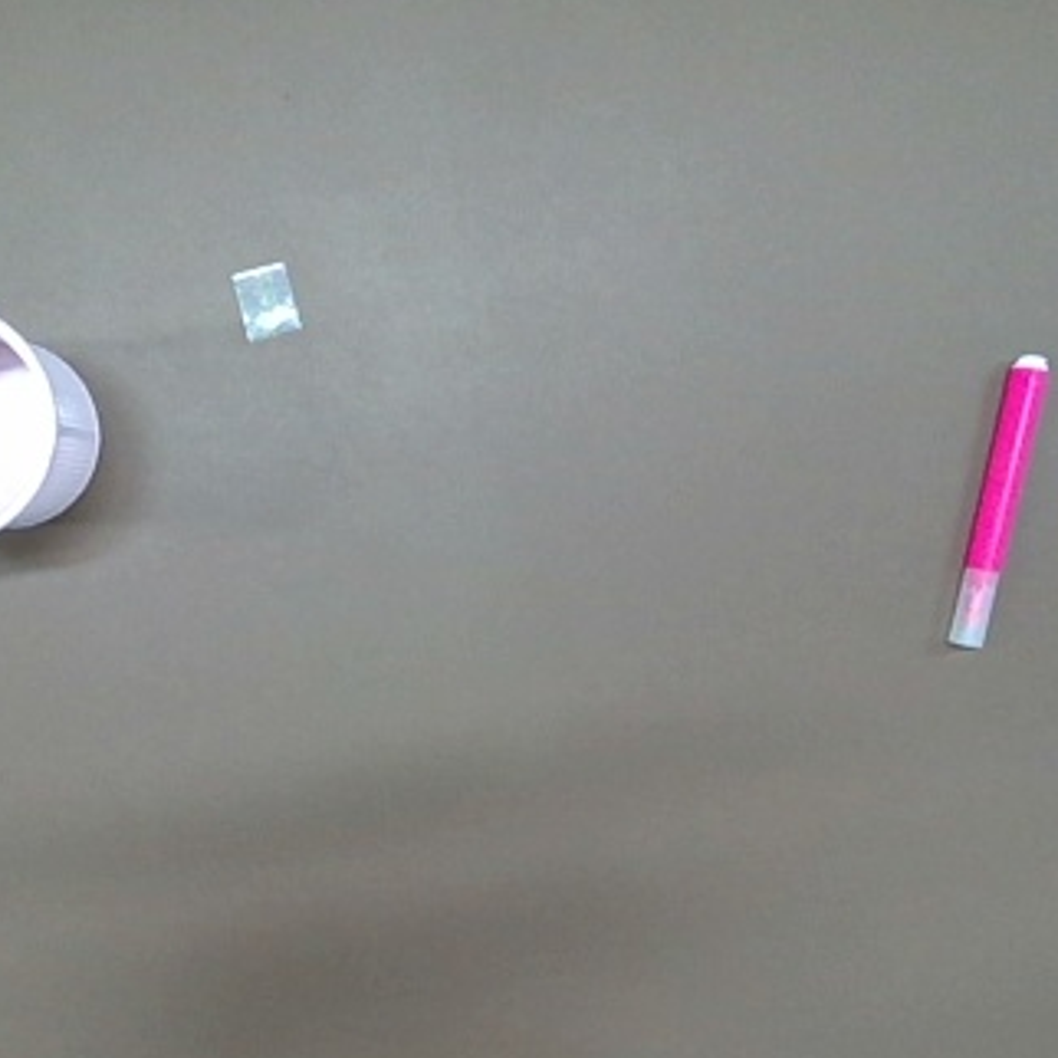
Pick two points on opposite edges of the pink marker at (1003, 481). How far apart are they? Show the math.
True size ≈ 13.2 cm
Edges: (962, 646), (1035, 356)
Size in pixels = √((1035 − 962)² + (646 − 356)²) = 299 px
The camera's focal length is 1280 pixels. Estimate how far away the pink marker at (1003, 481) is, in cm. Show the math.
Distance = focal length × true size / size in pixels = 1280 × 13.2 / 299 = 56.5 cm
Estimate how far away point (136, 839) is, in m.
0.587
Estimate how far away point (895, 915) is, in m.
0.600
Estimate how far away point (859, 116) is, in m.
0.548
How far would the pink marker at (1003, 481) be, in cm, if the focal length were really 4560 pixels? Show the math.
Distance = focal length × true size / size in pixels = 4560 × 13.2 / 299 = 201.3 cm
